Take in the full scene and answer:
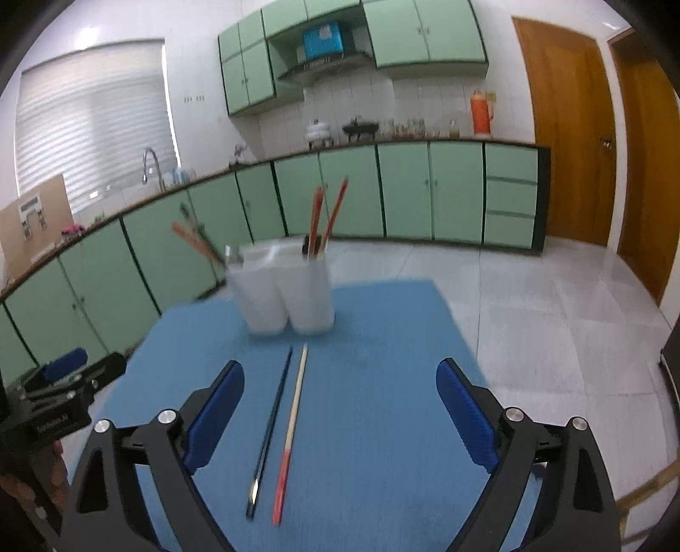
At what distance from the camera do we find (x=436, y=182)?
156.5cm

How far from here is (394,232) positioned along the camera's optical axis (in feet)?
6.288

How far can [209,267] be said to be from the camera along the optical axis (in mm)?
1630

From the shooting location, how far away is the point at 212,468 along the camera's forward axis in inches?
8.08

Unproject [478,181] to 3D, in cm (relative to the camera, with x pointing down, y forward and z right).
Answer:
(-70.0, 142.5, 90.3)

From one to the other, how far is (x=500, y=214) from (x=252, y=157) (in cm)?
242.1

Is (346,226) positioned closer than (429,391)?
No

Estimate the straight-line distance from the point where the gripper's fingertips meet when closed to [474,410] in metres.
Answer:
0.072

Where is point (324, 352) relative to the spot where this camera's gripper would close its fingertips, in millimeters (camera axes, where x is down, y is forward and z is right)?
(50, 221, -22)

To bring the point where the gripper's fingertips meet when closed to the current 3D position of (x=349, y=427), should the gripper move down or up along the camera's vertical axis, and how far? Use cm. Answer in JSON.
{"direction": "down", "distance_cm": 10.8}

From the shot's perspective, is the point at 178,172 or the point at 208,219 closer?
the point at 208,219

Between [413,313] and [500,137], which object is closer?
[413,313]

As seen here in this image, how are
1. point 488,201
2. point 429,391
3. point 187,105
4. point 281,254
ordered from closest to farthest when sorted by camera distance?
point 429,391 → point 281,254 → point 488,201 → point 187,105

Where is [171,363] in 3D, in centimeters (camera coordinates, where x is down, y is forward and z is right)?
(12.6, 36.2, -28.6)

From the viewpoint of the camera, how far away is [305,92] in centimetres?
204.9

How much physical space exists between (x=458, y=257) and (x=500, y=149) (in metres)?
0.796

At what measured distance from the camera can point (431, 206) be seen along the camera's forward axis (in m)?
1.674

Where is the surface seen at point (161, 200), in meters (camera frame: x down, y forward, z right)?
(-0.530, 1.227, -1.065)

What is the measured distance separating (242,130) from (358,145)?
1451 mm

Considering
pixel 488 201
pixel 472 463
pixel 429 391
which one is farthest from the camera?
pixel 488 201

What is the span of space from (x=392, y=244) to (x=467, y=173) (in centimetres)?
79.3

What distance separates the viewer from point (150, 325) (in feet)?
4.194

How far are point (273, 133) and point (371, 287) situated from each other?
2733 mm

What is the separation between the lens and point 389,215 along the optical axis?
6.091 feet

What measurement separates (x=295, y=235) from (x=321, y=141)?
895 millimetres

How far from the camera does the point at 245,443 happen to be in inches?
9.28

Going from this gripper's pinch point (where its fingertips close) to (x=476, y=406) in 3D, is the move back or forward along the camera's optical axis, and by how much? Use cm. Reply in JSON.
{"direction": "back", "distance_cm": 5.7}
